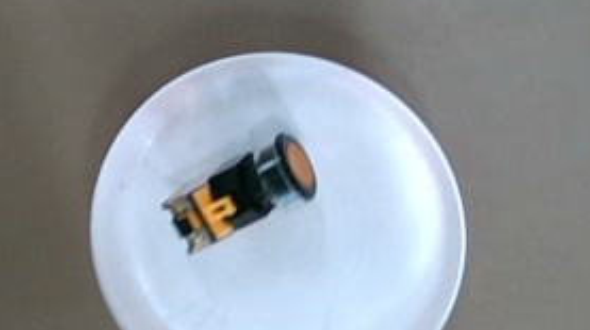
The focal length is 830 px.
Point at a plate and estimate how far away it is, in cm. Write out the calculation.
Location: (301, 316)
Edge pixels: (92, 235), (465, 235)
Span in the image = 465 - 92 = 373 px
Real span ≈ 18.6 cm
Distance from the camera = focal length · real span / span in the image = 830 · 18.6 / 373 = 41.4 cm
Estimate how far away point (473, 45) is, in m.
0.40
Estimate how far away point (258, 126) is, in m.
0.41
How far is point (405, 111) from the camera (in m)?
0.39
